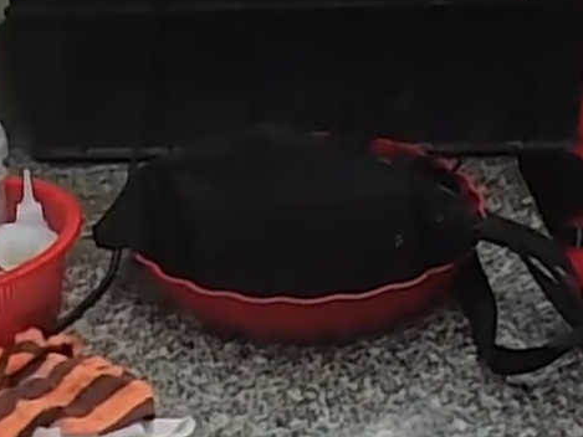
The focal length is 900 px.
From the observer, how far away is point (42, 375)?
1.713 feet

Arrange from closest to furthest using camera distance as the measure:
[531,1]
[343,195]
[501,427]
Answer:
[501,427] → [343,195] → [531,1]

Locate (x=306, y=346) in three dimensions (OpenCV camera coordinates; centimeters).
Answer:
(0.9, 8.1, 57.4)

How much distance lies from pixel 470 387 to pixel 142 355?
0.20 meters

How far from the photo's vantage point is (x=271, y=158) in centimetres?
62.1

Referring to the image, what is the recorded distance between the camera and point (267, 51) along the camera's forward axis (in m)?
0.77

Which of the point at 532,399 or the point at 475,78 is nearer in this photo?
the point at 532,399

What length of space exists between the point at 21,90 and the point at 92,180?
0.383 ft

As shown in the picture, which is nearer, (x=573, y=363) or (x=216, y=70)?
(x=573, y=363)

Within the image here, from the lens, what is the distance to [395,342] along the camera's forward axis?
57.5 cm

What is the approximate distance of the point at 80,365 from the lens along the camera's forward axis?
0.52 meters

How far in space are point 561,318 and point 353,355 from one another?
0.465 feet

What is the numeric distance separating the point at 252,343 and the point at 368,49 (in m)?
0.30

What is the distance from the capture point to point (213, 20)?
2.447ft

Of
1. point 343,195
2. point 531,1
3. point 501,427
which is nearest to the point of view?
point 501,427

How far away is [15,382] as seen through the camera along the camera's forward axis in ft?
1.68

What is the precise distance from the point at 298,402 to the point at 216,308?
0.247ft

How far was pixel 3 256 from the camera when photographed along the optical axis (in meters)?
0.54

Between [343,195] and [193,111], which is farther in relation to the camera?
[193,111]

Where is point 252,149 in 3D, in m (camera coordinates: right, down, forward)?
(-0.027, -0.049, 0.630)

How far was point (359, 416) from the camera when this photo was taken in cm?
51.8

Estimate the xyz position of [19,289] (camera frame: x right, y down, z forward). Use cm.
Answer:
(-16.2, 4.2, 53.2)

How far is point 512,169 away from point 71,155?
1.312ft
